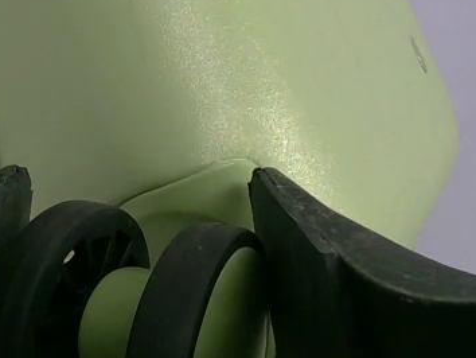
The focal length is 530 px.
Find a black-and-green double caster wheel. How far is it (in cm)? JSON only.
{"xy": [94, 322], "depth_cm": 11.1}
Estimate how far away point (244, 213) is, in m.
0.164
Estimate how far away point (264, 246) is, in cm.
12.6
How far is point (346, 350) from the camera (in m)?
0.073
